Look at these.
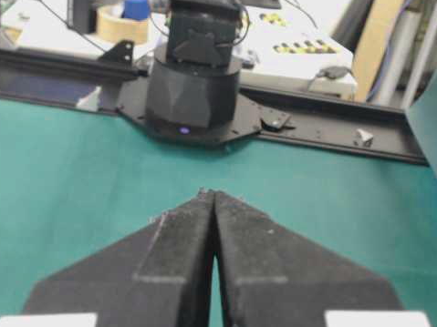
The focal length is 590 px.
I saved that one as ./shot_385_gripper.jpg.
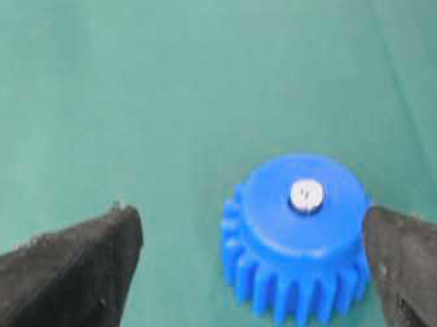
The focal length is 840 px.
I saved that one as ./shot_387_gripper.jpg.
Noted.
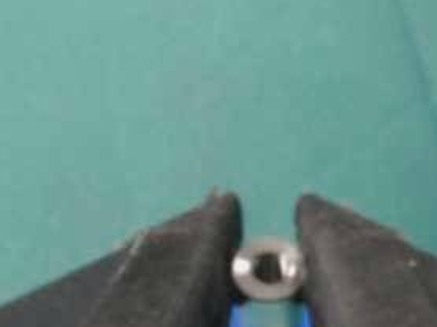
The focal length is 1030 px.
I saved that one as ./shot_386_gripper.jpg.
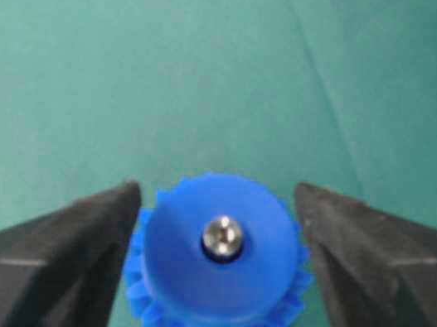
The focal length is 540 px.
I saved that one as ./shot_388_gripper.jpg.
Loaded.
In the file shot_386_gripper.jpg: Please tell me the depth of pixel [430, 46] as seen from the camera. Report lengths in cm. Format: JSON {"value_cm": 29.7}
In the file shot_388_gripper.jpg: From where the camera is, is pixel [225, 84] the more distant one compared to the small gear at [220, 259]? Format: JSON {"value": true}
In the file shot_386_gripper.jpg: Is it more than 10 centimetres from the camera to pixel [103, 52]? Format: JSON {"value": true}
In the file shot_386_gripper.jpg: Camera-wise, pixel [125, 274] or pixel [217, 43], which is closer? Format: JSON {"value": "pixel [125, 274]"}
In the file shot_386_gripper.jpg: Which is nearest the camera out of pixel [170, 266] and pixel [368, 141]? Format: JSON {"value": "pixel [170, 266]"}
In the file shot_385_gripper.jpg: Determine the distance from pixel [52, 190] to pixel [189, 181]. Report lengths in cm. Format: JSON {"value_cm": 15.7}
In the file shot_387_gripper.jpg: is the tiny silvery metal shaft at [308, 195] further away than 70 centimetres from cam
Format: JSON {"value": false}
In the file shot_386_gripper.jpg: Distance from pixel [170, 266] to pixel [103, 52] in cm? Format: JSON {"value_cm": 18.5}
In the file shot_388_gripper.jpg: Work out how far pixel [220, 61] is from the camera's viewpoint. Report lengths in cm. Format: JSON {"value_cm": 25.7}
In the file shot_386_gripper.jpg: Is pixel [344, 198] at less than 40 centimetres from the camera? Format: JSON {"value": true}
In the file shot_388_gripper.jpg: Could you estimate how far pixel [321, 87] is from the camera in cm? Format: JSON {"value_cm": 25.5}
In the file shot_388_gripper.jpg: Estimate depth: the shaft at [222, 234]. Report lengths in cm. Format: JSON {"value_cm": 16.3}
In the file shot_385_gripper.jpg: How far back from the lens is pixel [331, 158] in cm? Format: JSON {"value_cm": 80.7}
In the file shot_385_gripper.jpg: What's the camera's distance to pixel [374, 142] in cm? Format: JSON {"value_cm": 86.9}
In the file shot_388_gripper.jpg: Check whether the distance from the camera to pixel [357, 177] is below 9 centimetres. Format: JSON {"value": false}
